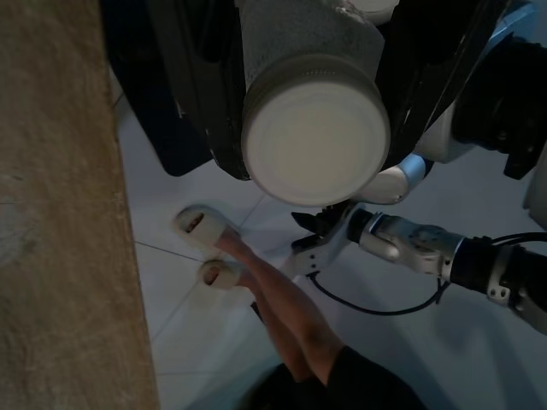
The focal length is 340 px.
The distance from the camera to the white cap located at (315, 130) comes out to 8 cm.
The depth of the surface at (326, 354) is 88 cm.
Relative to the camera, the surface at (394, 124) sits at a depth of 8 cm.
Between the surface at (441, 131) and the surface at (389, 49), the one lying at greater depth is the surface at (441, 131).
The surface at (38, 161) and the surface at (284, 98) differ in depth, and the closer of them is the surface at (284, 98).
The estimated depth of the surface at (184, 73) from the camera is 7 cm.
